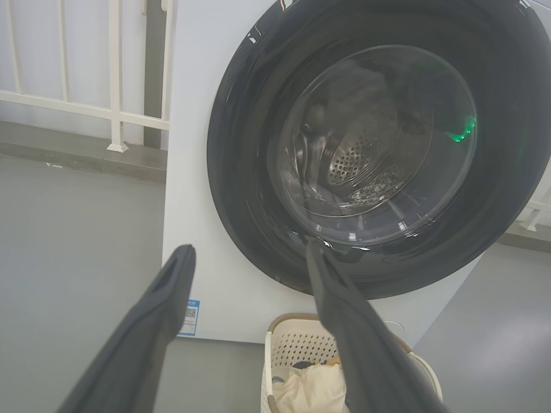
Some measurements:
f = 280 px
The distance separating the white railing at column 63, row 105 and the door at column 247, row 171 is roughly 1192mm.
Seen from the camera, the door at column 247, row 171 lies at a depth of 403mm.
In camera coordinates, the point at column 282, row 42 has a depth of 328mm.
The depth of the white railing at column 63, row 105 is 1142mm.
The depth of the point at column 522, row 47 is 345mm.
Seen from the camera, the point at column 57, row 194 lies at a depth of 961mm.
The real-world distance between the point at column 282, row 42 and the point at column 81, row 51 is approximately 1152mm.
